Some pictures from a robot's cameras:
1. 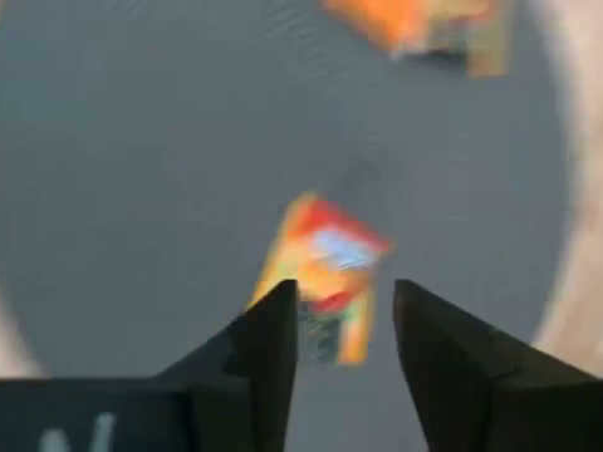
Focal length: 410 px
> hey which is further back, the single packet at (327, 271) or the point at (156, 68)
The single packet at (327, 271) is farther.
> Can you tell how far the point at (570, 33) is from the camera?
About 30.2 centimeters from the camera.
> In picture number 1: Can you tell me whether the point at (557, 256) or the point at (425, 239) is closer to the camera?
The point at (425, 239), it seems.
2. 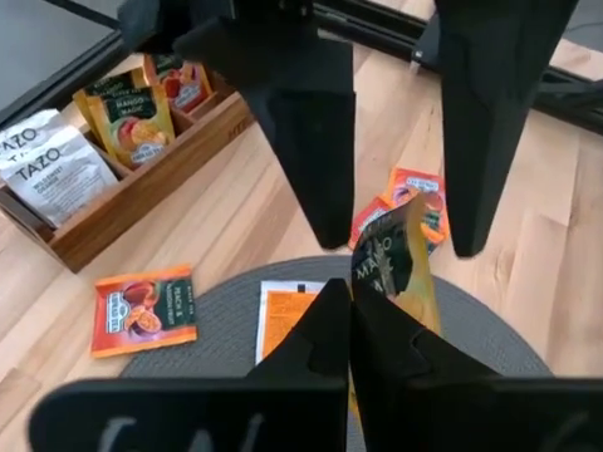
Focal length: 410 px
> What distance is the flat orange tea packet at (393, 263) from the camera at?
The camera is 11.9 centimeters from the flat orange tea packet at (393, 263).
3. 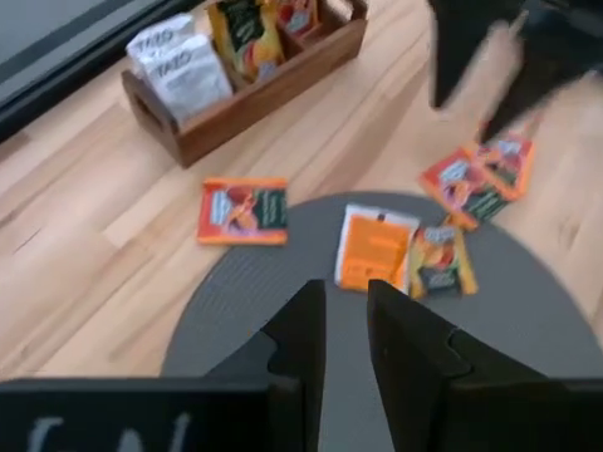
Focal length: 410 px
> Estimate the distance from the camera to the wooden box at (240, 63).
Depth: 37.5 centimeters.
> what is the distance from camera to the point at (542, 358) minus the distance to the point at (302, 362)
Close to 27.2 centimeters.
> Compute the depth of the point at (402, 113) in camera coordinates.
Depth: 43.6 centimeters.
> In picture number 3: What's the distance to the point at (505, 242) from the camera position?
37.9 centimeters, roughly.
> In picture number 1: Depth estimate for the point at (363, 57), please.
Depth: 22.6 centimeters.
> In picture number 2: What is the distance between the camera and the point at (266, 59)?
I'd estimate 11.9 centimeters.
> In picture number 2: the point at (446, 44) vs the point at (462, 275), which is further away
The point at (462, 275) is further away.
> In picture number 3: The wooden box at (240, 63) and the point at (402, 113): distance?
Estimated: 17.8 centimeters.
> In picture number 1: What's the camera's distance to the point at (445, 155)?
The point at (445, 155) sits about 25.5 centimeters away.
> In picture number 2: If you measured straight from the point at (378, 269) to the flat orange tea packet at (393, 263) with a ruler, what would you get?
approx 0.6 centimeters
